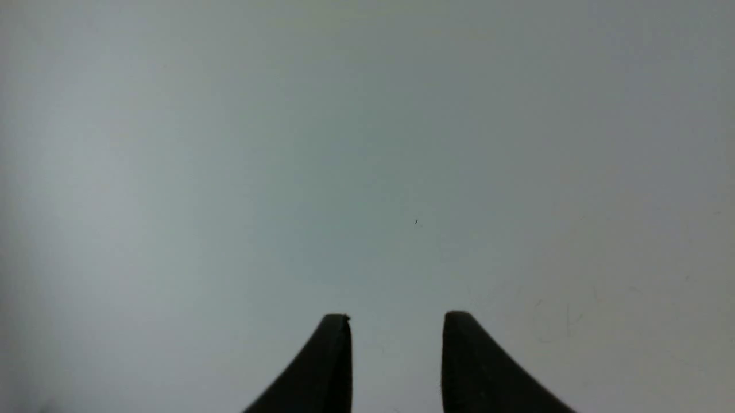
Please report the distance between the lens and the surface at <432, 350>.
64.6 cm
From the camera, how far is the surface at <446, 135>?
58.2 cm
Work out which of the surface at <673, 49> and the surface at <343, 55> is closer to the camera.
the surface at <673, 49>
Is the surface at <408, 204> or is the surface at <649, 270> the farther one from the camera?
the surface at <408, 204>
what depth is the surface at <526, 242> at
57.2 cm
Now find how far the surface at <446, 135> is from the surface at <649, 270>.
25.0 cm
